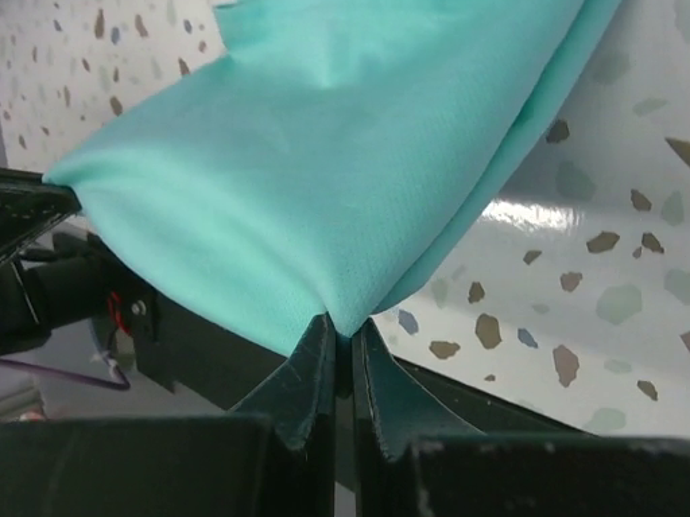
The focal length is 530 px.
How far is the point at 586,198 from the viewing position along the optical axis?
0.225 m

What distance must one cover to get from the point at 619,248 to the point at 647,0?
0.313 feet

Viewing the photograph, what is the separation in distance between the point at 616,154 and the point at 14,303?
17.86 inches

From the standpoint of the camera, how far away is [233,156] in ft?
0.681

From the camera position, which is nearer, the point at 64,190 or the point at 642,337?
the point at 642,337

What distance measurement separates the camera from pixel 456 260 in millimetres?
274

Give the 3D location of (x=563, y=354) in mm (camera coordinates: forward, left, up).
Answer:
(248, -103, -46)

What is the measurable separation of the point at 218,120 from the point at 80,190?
0.088 m

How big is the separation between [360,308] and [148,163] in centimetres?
14.0

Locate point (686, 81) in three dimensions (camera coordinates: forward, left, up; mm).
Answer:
(193, -126, 65)

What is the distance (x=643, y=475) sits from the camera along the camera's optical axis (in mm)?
31

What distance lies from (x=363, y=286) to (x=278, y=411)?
6.1 cm

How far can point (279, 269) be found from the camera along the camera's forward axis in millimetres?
164

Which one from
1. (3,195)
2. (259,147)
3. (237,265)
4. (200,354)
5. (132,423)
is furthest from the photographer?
(200,354)

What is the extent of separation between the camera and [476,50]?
0.181m

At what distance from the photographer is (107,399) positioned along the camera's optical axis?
62.7 cm

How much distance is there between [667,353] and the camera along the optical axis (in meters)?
0.218

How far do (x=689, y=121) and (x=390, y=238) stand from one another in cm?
13.4

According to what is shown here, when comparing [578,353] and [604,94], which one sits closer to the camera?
[604,94]

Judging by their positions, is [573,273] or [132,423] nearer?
[132,423]

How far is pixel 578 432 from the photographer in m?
0.033

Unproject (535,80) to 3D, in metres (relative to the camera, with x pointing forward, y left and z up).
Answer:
(0.184, -0.066, 0.062)

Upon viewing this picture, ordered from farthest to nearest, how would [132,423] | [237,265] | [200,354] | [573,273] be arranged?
[200,354] > [573,273] > [237,265] > [132,423]
